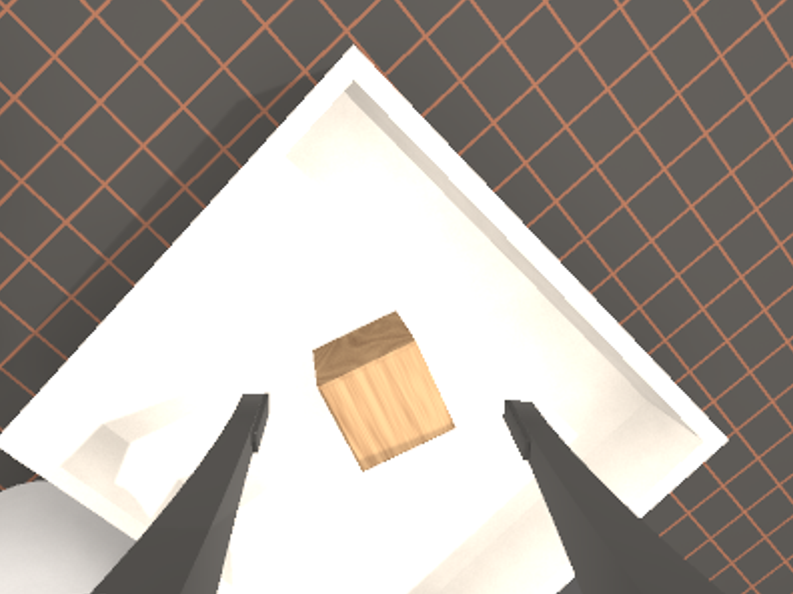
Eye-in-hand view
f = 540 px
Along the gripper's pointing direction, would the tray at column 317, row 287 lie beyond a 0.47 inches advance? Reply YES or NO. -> YES
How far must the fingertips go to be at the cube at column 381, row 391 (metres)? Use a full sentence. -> The distance from the fingertips to the cube at column 381, row 391 is 0.008 metres.
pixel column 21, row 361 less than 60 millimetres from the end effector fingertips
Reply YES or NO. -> NO
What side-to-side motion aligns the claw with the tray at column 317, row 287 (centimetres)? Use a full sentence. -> The horizontal offset in the image from the tool tip to the tray at column 317, row 287 is 2.1 centimetres left.
